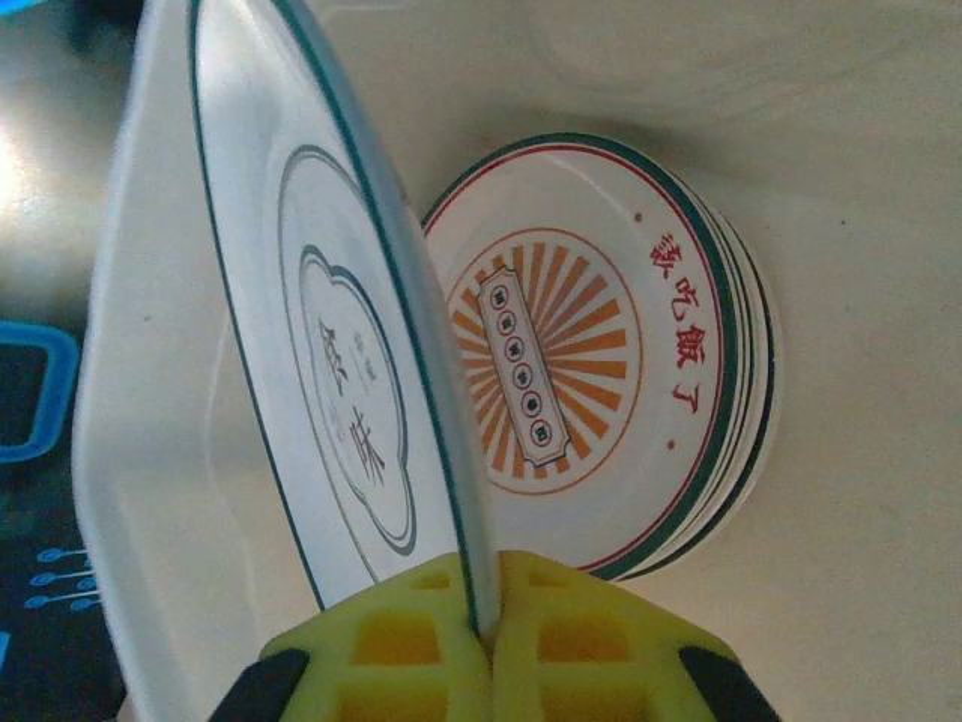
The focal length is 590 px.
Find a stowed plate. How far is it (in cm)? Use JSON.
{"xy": [598, 339], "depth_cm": 21.9}
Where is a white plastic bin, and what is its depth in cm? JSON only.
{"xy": [809, 116], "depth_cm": 21.5}
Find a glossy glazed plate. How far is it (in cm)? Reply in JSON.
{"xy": [341, 327], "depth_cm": 13.4}
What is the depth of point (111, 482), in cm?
23.5
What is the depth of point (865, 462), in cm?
19.7
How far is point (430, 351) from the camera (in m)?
0.068
